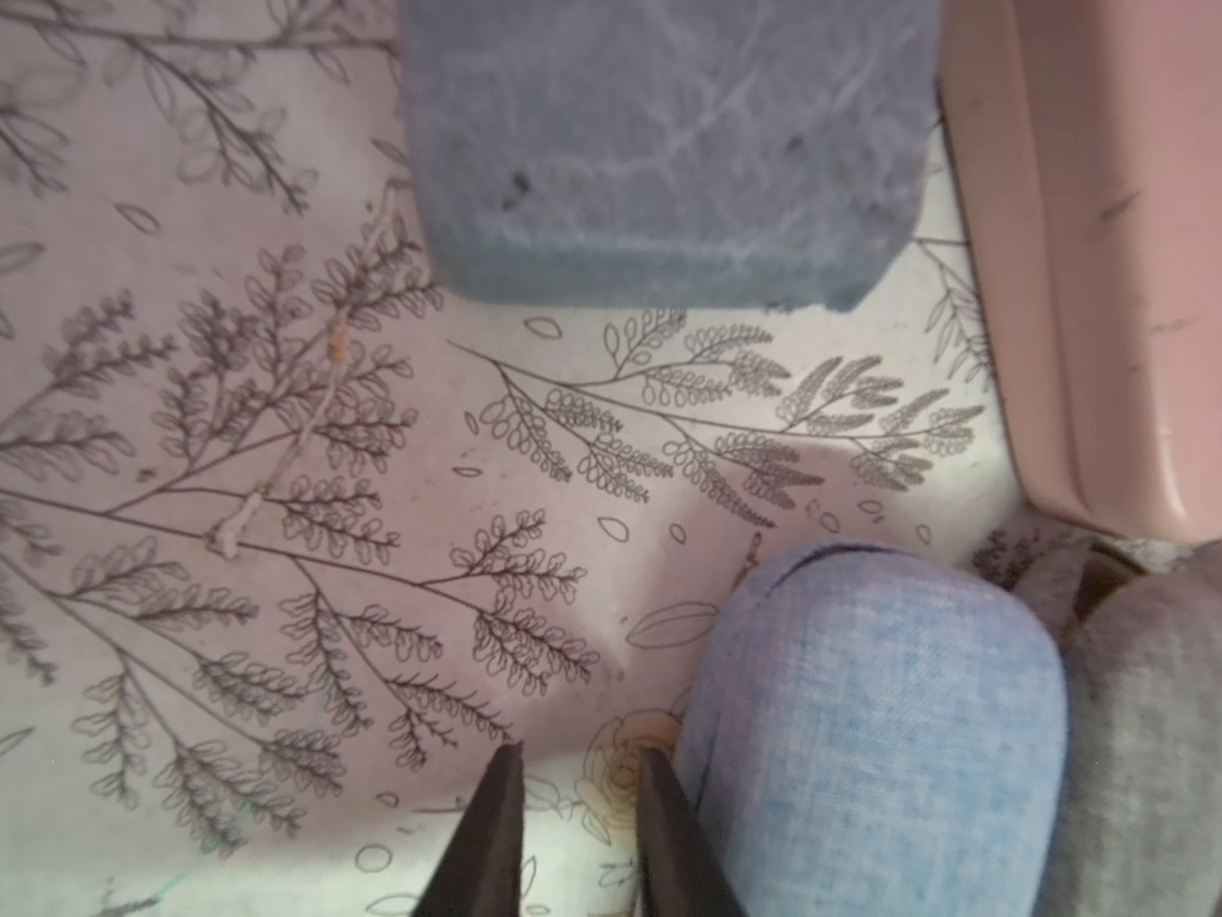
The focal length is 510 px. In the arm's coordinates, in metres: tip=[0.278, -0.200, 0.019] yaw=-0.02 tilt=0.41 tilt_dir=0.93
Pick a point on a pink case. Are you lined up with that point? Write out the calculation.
Pink case: pixel (1148, 122)
Going straight down, the gripper lands at: (584, 734)
Gap right in the picture ≈ 0.079 m
Gap up in the picture ≈ 0.101 m
Picture right, in the arm's axes = (cos(yaw), sin(yaw)) = (cos(-0.02), sin(-0.02)) = (1.000, -0.020)
Picture up, in the arm's axes = (-sin(yaw), cos(yaw)) = (0.020, 1.000)
Move = gap right × picture right + gap up × picture up = 0.079 × (1.000, -0.020) + 0.101 × (0.020, 1.000) = (0.081, 0.099) m
Target = tip + move = (0.278, -0.200) + (0.081, 0.099) = (0.359, -0.101) m
Distance to move = √(0.081² + 0.099²) = 0.128 m
Lined up (within 0.02 m)? 0.128 ≥ 0.02, so no
